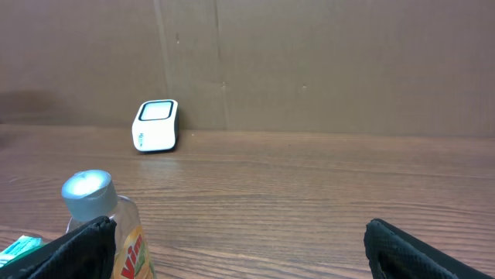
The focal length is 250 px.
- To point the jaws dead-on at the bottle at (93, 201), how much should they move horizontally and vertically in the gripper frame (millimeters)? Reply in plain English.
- Move the gripper 102 millimetres left and 37 millimetres down.
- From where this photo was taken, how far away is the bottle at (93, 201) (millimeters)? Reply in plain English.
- Maybe 167 millimetres.
